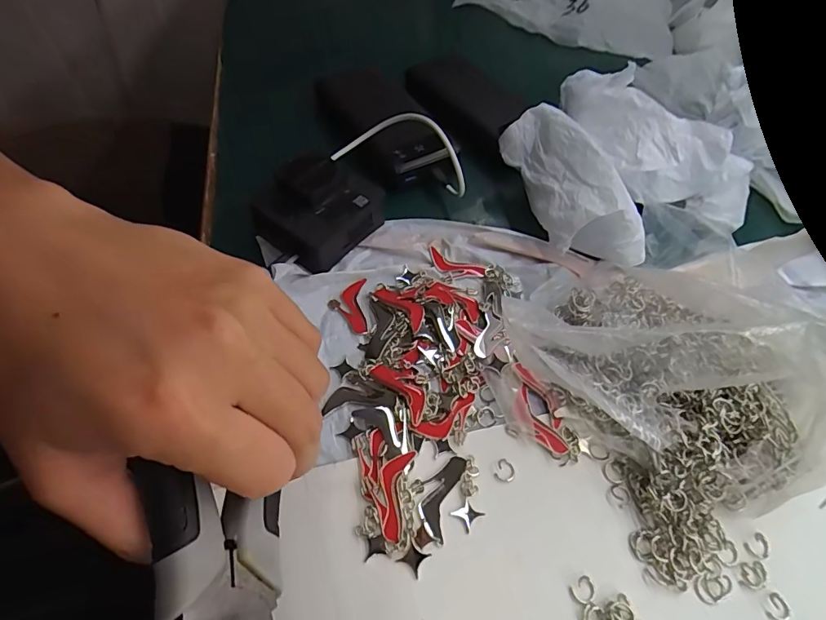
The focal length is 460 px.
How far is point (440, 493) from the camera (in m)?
0.253
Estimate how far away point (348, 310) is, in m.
0.324
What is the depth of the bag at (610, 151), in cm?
37.7
